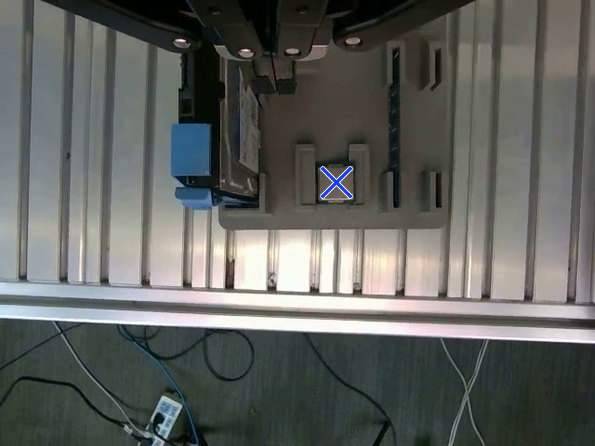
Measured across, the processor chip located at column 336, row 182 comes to 3.1 cm.
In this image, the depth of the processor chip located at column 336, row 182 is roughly 32.4 cm.
